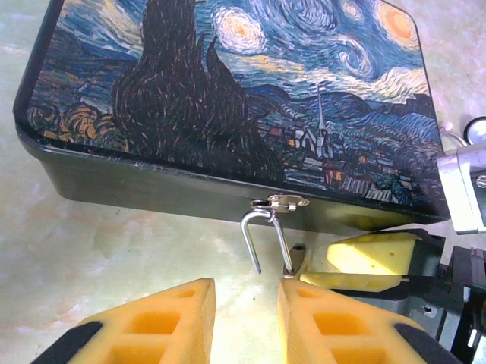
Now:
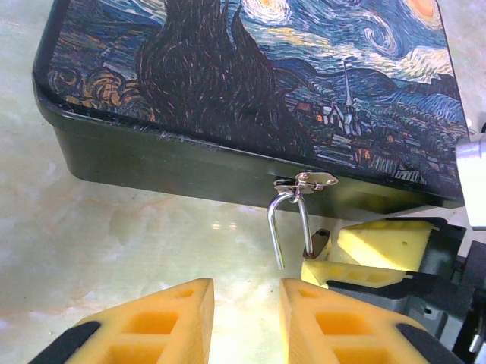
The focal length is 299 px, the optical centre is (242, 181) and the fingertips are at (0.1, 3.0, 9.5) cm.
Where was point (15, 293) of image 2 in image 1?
[3, 309]
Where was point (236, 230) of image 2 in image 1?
[218, 241]
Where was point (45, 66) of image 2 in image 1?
[25, 104]
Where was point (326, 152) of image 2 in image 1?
[297, 175]
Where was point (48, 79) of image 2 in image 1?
[28, 116]
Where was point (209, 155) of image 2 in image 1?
[183, 181]
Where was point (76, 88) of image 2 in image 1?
[54, 123]
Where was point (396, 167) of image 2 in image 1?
[367, 188]
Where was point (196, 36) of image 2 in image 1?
[171, 68]
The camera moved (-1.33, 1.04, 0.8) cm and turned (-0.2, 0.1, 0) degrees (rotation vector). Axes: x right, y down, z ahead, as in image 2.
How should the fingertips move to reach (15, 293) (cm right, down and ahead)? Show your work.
In image 1: (3, 309)
Lens distortion: small
Corrected for the turn = (3, 309) rotated by (0.2, -0.1, 0) degrees = (3, 308)
Disparity in y = 308 − 293 = 15 px
Pixels from centre = 308 − 181 = 127 px
Depth = (focal length × move down − pixels from centre × move ahead) ÷ disparity = (299 × 1.04 − 127 × 0.8) ÷ 15 = (310.96 − 101.6) ÷ 15 = 209.36 ÷ 15 = 14.0 cm
Right of the camera ≈ -10.8 cm
Down from the camera ≈ 5.3 cm
Offset = (right, down, depth) − fingertips = (-10.8, 5.3, 14.0) − (0.1, 3.0, 9.5) = (-10.9, 2.3, 4.5) cm
Between the fingers? no
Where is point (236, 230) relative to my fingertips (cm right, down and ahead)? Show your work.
In image 1: (218, 241)
Lens distortion: small
Corrected for the turn = (218, 241) rotated by (0.2, -0.1, 0) degrees = (217, 240)
Disparity in x = 217 − 236 = -19 px
Pixels from centre = 217 − 242 = -25 px
Depth = (focal length × move right − pixels from centre × move ahead) ÷ disparity = (299 × (-1.33) − (-25) × 0.8) ÷ (-19) = (-397.67 − (-20)) ÷ (-19) = -377.67 ÷ (-19) = 19.9 cm
Right of the camera = (x − centre x) × depth ÷ focal length = (236 − 242) × 19.9 ÷ 299 = -0.4 cm
Down from the camera = (y − centre y) × depth ÷ focal length = (230 − 181) × 19.9 ÷ 299 = 3.3 cm
Offset = (right, down, depth) − fingertips = (-0.4, 3.3, 19.9) − (0.1, 3.0, 9.5) = (-0.5, 0.3, 10.4) cm
Between the fingers? no
